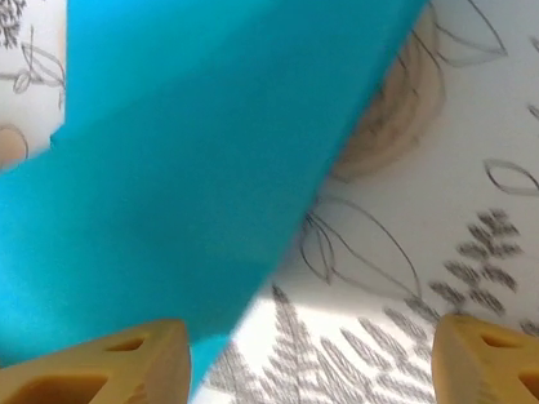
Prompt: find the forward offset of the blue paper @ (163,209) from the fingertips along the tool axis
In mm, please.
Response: 16

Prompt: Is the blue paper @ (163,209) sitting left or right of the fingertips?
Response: left

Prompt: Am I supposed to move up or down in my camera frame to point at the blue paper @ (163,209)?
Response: up

